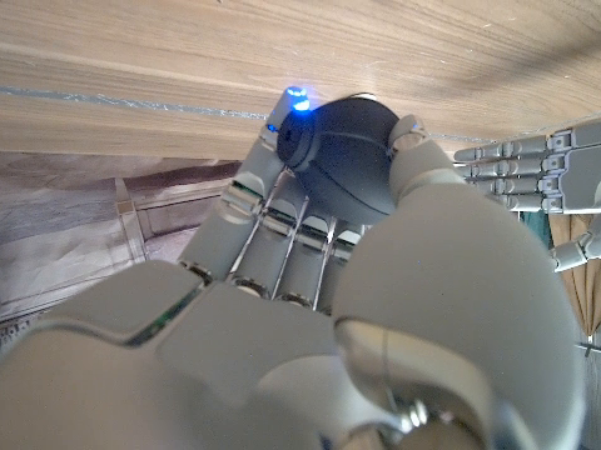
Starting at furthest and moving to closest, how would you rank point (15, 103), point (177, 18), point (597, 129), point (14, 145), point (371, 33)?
point (14, 145) > point (15, 103) > point (597, 129) > point (371, 33) > point (177, 18)

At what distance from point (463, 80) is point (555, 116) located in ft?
0.966

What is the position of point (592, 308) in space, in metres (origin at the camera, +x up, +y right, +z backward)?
(-0.429, 1.632, -1.441)

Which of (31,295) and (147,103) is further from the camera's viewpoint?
(31,295)

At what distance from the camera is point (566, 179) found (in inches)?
11.00

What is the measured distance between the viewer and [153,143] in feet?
1.565

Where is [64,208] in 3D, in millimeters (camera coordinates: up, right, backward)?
(25, -383, -485)

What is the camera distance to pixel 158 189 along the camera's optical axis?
1.808 ft

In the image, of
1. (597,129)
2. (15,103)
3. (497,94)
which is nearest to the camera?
(597,129)

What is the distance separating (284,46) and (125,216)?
41.8 cm

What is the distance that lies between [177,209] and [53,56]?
1.076 feet

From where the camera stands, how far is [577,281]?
1.453m

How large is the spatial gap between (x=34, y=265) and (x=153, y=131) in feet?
0.886

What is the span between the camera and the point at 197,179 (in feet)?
1.929

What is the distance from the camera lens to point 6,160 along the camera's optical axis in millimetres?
473

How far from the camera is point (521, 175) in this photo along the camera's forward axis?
30.9 cm

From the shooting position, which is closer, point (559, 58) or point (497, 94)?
point (559, 58)

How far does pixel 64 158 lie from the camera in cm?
50.5

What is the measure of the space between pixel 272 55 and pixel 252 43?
0.077 ft

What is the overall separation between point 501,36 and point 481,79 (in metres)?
0.084

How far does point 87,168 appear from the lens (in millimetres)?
514

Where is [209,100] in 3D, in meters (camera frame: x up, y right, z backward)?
(0.132, -0.103, -0.335)

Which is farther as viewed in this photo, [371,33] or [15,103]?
[15,103]
